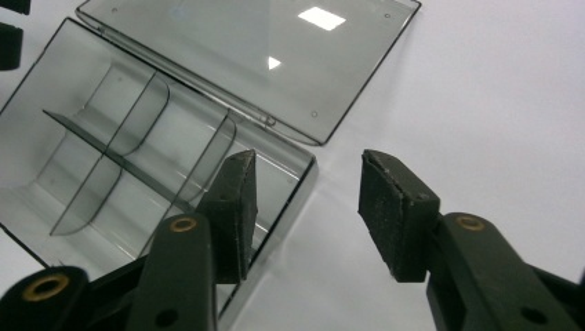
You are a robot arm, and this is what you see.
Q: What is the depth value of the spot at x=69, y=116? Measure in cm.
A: Depth: 21.8 centimetres.
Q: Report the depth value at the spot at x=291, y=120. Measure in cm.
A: The spot at x=291, y=120 sits about 19.4 centimetres away.
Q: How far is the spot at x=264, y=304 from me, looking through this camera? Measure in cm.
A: I'd say 17.6 centimetres.
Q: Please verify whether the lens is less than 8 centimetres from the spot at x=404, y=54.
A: no
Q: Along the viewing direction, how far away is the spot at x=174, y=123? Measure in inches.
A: The depth is 8.1 inches.
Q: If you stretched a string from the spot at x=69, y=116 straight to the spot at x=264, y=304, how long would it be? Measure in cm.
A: About 19.2 centimetres, straight-line.
